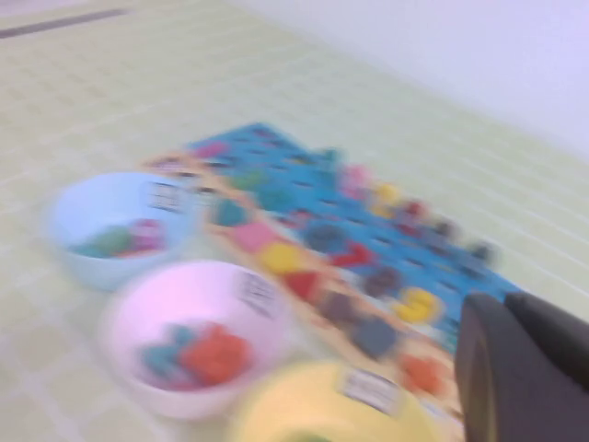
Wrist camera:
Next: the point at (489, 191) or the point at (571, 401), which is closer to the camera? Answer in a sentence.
The point at (571, 401) is in front.
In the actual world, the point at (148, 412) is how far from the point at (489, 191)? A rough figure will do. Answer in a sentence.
It's about 45 cm.
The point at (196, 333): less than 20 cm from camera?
nope
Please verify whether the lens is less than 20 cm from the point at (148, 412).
nope
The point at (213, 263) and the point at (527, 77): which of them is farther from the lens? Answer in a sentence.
The point at (527, 77) is further.
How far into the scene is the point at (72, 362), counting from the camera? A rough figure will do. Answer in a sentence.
It's roughly 39 cm from the lens.
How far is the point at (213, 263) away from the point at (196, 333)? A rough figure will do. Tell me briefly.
Somewhere around 5 cm.
